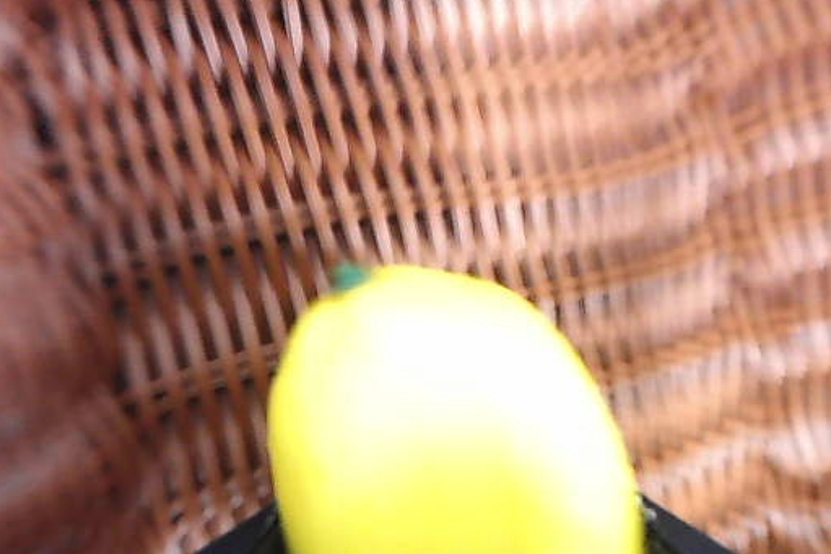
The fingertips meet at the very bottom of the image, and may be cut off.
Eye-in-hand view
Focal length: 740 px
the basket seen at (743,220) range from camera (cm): 16.3
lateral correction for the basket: right
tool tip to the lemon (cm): 3.2
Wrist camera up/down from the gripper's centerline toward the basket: up
